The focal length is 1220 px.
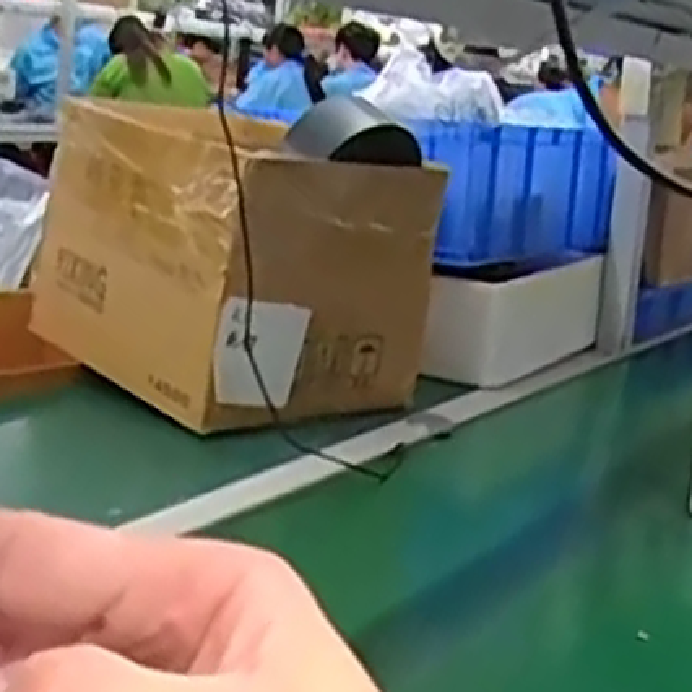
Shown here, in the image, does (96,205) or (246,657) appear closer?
(246,657)

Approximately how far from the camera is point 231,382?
111.1cm

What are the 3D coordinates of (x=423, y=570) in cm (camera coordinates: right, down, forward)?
(9.2, 26.5, 146.7)

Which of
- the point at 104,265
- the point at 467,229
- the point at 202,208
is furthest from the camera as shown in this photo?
the point at 467,229

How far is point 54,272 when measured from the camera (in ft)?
4.327

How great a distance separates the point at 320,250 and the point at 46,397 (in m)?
0.307

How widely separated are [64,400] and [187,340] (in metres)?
0.152

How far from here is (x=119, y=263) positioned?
122.6 centimetres

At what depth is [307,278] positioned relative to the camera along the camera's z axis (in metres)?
1.170

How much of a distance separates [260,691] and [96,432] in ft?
3.141

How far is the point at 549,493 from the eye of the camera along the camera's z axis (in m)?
1.453

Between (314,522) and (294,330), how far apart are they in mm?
366

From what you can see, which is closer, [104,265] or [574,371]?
[104,265]

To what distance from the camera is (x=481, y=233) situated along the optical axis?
1.471m

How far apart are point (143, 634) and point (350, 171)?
92.5cm

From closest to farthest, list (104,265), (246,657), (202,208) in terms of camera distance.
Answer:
(246,657) < (202,208) < (104,265)

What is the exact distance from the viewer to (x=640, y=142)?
1621 millimetres

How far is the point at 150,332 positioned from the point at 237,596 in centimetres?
98.3

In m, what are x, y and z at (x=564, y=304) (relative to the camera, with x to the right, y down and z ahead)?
(0.276, -0.052, 1.533)

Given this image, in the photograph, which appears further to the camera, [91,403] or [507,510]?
[507,510]

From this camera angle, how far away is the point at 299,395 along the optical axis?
1.199 metres

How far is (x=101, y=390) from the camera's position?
123.0cm

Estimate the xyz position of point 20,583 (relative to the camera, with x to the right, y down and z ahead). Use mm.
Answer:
(-61, 44, 235)
